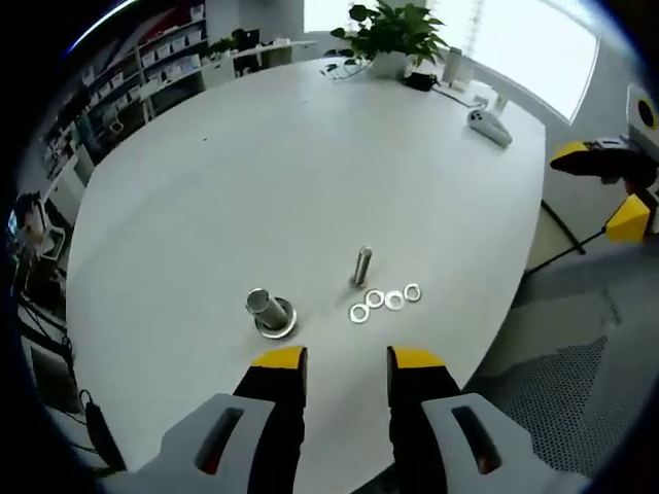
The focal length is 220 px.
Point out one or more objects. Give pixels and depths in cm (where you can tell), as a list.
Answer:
- white table (309,153): 32.3 cm
- white controller (488,126): 40.8 cm
- potted plant (391,31)
- short metal stud (271,309): 14.1 cm

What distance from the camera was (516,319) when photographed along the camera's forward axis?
0.646 feet

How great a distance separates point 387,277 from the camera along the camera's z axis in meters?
0.220

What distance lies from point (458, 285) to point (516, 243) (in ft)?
0.479

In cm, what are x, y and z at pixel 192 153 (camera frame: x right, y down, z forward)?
(-30.9, -20.2, 33.7)

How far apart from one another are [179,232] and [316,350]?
0.786 ft

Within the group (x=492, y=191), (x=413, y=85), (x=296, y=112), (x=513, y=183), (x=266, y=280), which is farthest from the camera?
(x=413, y=85)

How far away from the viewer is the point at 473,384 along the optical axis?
0.166 m

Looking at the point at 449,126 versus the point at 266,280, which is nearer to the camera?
the point at 266,280

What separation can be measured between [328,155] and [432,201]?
17.2 centimetres

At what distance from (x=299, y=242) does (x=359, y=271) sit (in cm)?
8.6

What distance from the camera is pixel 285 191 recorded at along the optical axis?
276mm

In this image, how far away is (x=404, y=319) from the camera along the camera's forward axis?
0.198 meters

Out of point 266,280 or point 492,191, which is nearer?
point 266,280

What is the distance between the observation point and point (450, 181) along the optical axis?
307 millimetres

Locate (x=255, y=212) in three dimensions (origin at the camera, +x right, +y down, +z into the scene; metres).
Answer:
(-0.109, -0.050, 0.258)

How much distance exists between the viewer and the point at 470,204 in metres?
0.284

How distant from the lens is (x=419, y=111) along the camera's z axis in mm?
458
